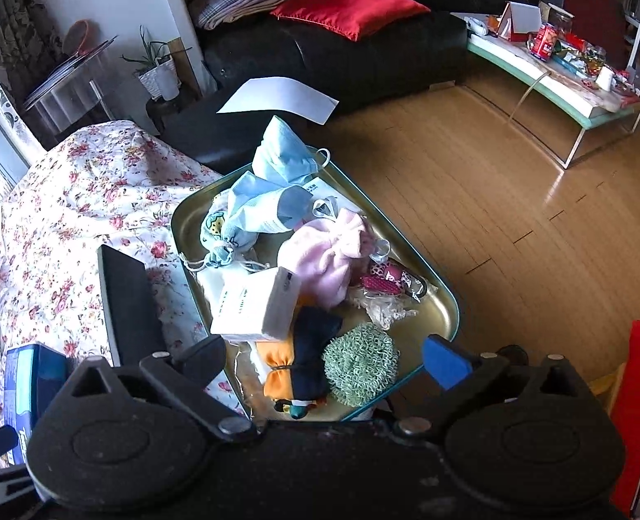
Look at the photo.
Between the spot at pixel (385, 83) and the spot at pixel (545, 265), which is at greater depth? the spot at pixel (385, 83)
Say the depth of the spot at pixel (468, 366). roughly 8.9 centimeters
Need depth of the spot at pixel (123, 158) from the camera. roughly 44.2 centimeters
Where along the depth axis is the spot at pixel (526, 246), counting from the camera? roughly 66.7 centimeters
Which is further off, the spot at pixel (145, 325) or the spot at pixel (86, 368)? the spot at pixel (145, 325)
